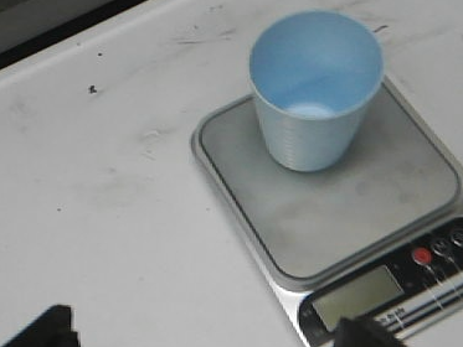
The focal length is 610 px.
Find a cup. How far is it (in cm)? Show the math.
Pixel: (317, 66)
Opposite edges: (271, 153), (343, 14)
Size in the image = √((343 - 271)² + (153 - 14)²) = 157 px
Actual size ≈ 9.2 cm
Depth = focal length · actual size / size in the image = 610 · 9.2 / 157 = 35.7 cm
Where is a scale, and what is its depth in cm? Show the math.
Pixel: (380, 236)
Opposite edges: (254, 256), (446, 148)
Size in the image = √((446 - 254)² + (256 - 148)²) = 220 px
Actual size ≈ 14.6 cm
Depth = focal length · actual size / size in the image = 610 · 14.6 / 220 = 40.5 cm
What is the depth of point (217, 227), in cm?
43.4
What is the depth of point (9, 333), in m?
0.414
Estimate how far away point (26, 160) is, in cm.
47.1
